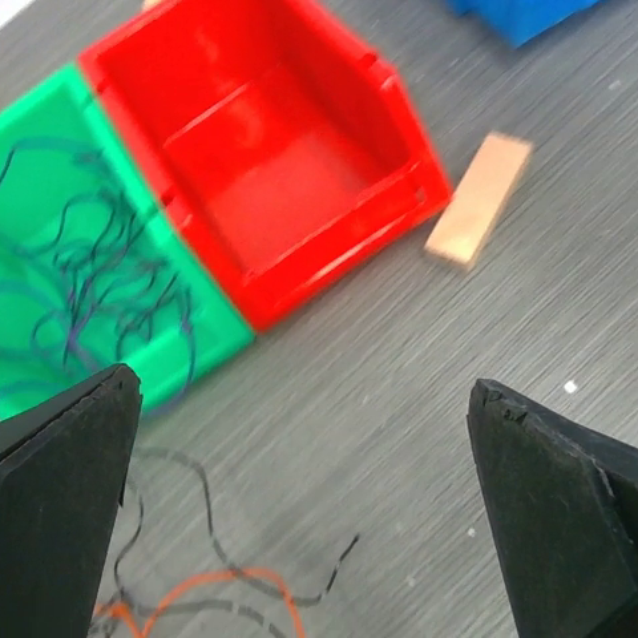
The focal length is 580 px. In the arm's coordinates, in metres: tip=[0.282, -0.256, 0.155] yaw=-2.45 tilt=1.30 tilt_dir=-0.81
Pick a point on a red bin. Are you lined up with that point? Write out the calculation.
Red bin: pixel (258, 106)
Going straight down, the gripper lands at: (384, 473)
Gap right in the picture: about -0.067 m
Gap up in the picture: about 0.232 m
Picture right, in the arm's axes = (cos(yaw), sin(yaw)) = (cos(-2.45), sin(-2.45)) = (-0.770, -0.638)
Picture up, in the arm's axes = (-sin(yaw), cos(yaw)) = (0.638, -0.770)
Move = gap right * picture right + gap up * picture up = -0.067 * (-0.770, -0.638) + 0.232 * (0.638, -0.770) = (0.200, -0.136) m
Target = tip + move = (0.282, -0.256) + (0.200, -0.136) = (0.482, -0.392) m
Distance to move = sqrt(0.200^2 + (-0.136)^2) = 0.242 m
Lined up (within 0.02 m)? 0.242 >= 0.02, so no
